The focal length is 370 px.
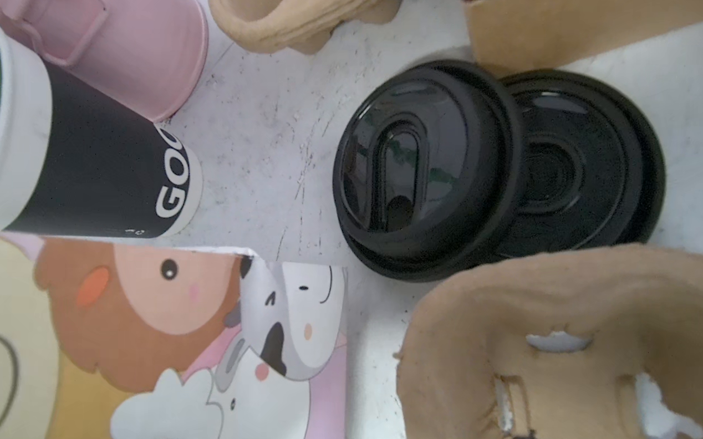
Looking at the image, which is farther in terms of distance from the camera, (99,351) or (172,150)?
(172,150)

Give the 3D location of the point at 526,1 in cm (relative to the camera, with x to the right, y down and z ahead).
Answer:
(5.6, -6.5, 12.6)

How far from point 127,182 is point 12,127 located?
0.174ft

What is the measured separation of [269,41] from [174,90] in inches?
4.34

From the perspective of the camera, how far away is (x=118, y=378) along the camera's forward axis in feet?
0.248

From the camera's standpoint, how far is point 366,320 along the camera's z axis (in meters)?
0.182

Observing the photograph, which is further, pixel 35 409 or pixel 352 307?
pixel 352 307

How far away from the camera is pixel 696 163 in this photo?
14.2 centimetres

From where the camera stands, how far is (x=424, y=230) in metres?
0.138

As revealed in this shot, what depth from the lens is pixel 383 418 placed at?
0.171m

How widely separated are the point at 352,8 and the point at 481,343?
5.29 inches

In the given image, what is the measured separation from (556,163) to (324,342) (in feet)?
0.356

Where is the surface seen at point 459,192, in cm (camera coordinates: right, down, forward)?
(3.8, -0.8, 13.5)

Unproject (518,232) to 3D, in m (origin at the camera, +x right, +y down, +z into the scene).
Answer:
(0.063, 0.005, 0.143)

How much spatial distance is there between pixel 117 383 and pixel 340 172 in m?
0.120

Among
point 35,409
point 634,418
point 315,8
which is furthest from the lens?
point 315,8

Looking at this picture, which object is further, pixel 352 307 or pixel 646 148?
pixel 352 307

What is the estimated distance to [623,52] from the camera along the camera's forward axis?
0.157m

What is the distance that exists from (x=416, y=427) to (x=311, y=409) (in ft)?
0.129

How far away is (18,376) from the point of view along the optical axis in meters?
0.062

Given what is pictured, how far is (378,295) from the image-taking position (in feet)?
0.595

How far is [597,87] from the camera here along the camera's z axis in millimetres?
151

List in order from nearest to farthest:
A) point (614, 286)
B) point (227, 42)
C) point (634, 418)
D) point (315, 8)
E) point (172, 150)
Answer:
point (614, 286) < point (634, 418) < point (315, 8) < point (172, 150) < point (227, 42)
